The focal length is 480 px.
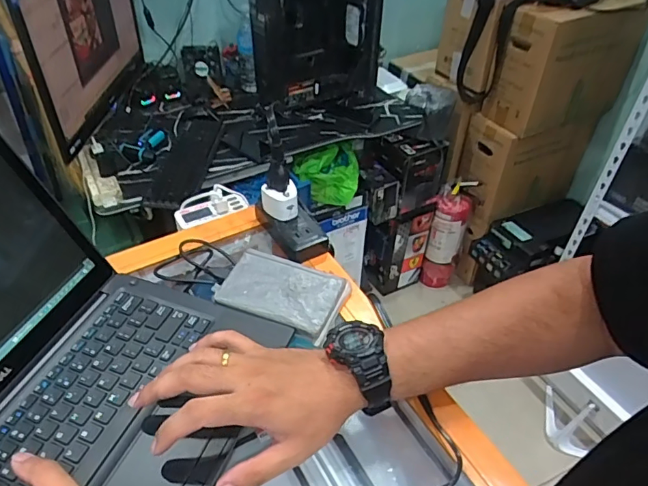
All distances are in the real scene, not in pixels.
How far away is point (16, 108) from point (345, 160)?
3.358ft

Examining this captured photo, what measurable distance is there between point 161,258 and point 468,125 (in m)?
1.51

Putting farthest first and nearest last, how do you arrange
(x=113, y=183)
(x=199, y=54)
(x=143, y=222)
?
(x=199, y=54)
(x=143, y=222)
(x=113, y=183)

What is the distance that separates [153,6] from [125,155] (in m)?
0.52

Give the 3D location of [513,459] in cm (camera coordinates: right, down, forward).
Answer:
(63.8, 73.2, 160.0)

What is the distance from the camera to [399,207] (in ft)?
5.95

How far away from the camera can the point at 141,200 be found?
1.23 m

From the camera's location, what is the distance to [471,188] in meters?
1.86

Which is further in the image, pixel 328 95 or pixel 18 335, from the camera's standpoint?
pixel 328 95

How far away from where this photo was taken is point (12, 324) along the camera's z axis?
0.41m

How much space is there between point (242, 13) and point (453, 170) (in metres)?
0.93

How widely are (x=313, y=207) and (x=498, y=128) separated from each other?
68.0cm

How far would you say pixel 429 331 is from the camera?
39.5cm

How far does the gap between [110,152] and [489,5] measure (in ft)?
4.05

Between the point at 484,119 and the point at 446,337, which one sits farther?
the point at 484,119

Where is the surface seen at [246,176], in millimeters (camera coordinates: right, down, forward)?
(-228, -189, 1418)

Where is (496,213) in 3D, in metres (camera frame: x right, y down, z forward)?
(0.666, -0.104, 1.958)

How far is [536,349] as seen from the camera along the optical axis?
0.39 meters

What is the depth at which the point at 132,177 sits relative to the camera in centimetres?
129.7

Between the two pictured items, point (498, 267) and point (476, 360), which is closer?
point (476, 360)

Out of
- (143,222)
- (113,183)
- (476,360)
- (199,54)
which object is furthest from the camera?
(199,54)

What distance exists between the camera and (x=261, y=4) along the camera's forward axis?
1505mm

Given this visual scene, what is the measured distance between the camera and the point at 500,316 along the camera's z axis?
0.39 m
